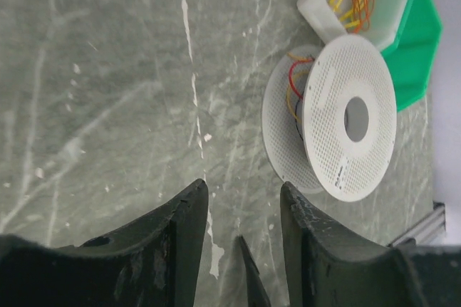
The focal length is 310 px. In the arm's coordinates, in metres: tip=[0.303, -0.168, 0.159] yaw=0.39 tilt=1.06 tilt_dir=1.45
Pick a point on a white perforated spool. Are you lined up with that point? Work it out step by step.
White perforated spool: pixel (350, 75)
Spot straight below the gripper: (132, 165)
Offset right in the image: about 0.225 m
Offset up in the image: about 0.100 m
Image right, in the arm's axes = (cos(yaw), sin(yaw)) = (cos(0.39), sin(0.39)) = (0.925, 0.380)
Image up, in the arm's axes = (-sin(yaw), cos(yaw)) = (-0.380, 0.925)
Move = offset right * image right + offset up * image up = 0.225 * (0.925, 0.380) + 0.100 * (-0.380, 0.925) = (0.170, 0.178) m
New position = tip + move = (0.303, -0.168) + (0.170, 0.178) = (0.473, 0.010) m
Length of the move = sqrt(0.170^2 + 0.178^2) = 0.246 m
Lined up (within 0.02 m)? 0.246 >= 0.02, so no
